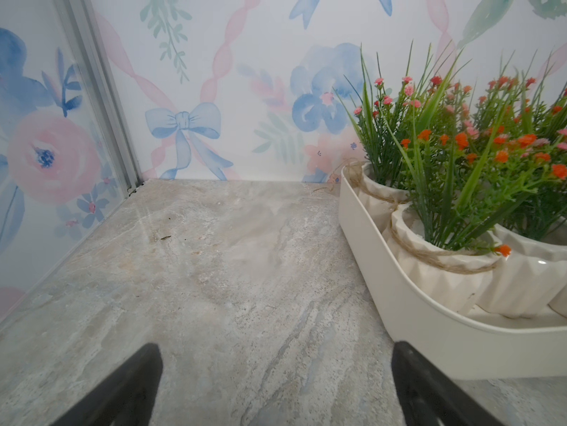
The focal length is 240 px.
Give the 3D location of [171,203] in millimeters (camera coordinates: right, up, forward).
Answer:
(-184, 13, 384)

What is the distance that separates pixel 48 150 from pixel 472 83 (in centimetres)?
67.9

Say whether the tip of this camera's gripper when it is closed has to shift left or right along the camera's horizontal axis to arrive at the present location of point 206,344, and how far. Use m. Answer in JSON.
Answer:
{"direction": "left", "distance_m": 0.065}

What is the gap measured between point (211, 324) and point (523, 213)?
30.0cm

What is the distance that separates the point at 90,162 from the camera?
0.400 m

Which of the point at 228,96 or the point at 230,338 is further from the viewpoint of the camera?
the point at 228,96

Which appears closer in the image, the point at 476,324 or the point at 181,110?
the point at 476,324

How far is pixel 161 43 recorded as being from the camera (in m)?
0.387

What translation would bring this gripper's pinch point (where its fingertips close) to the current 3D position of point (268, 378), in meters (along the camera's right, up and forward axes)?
(-0.009, -0.069, 0.089)

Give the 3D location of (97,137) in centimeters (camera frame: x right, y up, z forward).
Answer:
(-33.1, 12.5, 41.5)

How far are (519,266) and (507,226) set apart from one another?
0.046 metres

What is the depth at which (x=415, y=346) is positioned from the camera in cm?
18.0

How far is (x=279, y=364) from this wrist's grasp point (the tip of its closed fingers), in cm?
11.7

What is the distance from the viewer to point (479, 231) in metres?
0.192

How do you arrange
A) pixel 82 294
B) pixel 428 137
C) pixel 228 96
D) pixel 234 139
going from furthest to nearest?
pixel 234 139
pixel 228 96
pixel 82 294
pixel 428 137

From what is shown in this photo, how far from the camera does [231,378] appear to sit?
183 mm

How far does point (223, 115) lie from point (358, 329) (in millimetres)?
392

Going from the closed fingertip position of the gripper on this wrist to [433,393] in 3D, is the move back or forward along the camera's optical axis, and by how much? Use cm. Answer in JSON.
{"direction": "back", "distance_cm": 2.3}

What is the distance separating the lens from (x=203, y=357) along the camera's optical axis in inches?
7.66

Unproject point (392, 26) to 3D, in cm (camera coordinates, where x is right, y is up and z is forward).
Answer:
(17.0, 27.3, 38.3)

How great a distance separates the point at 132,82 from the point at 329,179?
15.68 inches

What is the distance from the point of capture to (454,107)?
244 mm

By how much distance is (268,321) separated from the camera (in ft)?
0.729

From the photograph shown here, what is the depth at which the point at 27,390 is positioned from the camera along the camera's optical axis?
0.559ft

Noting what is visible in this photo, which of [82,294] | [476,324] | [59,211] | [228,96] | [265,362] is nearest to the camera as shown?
[476,324]

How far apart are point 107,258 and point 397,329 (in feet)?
1.051

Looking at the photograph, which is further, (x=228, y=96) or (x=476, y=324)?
(x=228, y=96)
